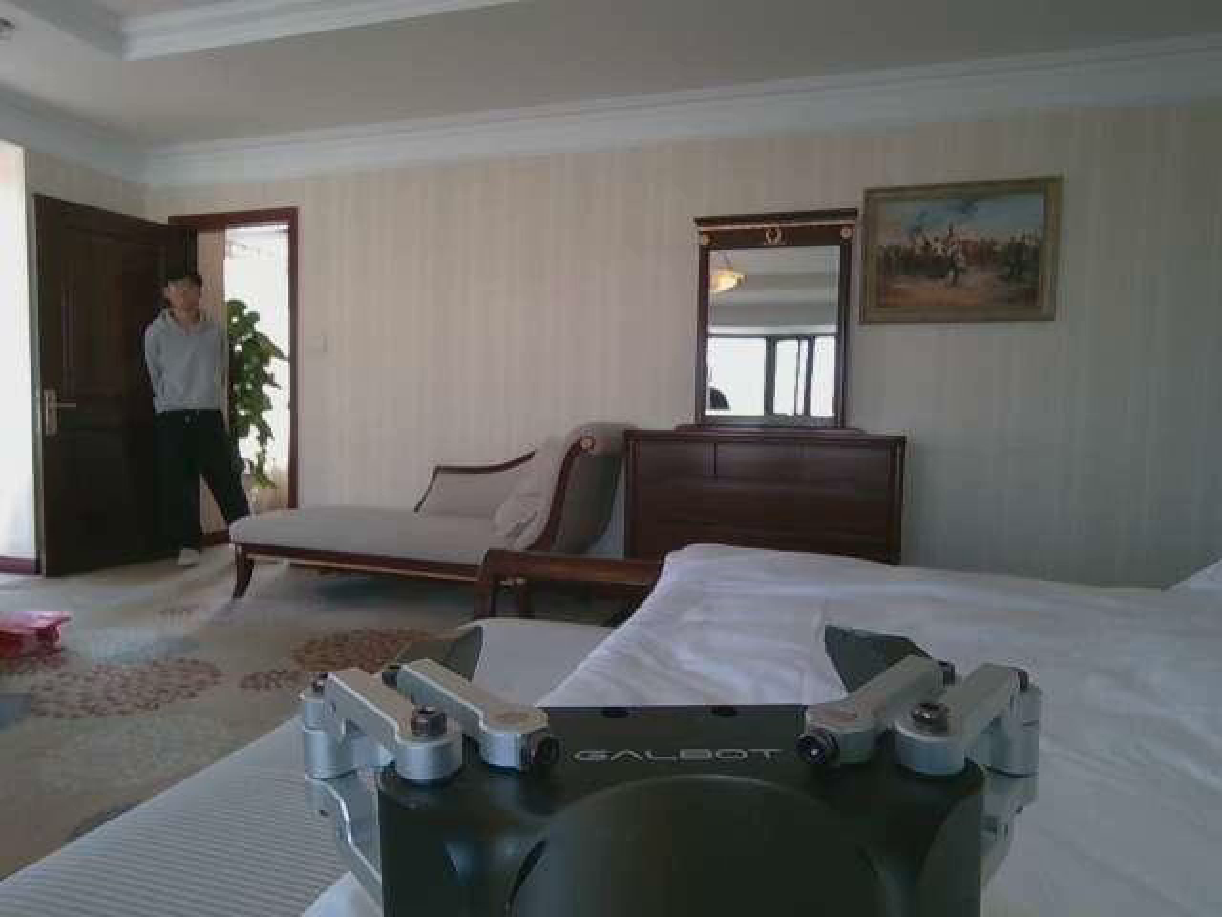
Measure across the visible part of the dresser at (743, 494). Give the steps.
Physical size ≈ 113.9 cm
Endpoints: (627, 492), (902, 497)
Size in pixels = √((902 − 627)² + (497 − 492)²) = 275 px
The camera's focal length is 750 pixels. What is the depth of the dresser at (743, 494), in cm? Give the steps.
Depth = focal length × physical size ÷ size in pixels = 750 × 113.9 ÷ 275 = 310.6 cm
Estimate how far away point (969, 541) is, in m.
3.37
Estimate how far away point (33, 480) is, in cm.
394.6
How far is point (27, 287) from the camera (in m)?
3.87
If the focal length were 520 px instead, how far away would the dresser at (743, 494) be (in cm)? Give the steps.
Depth = focal length × physical size ÷ size in pixels = 520 × 113.9 ÷ 275 = 215.4 cm
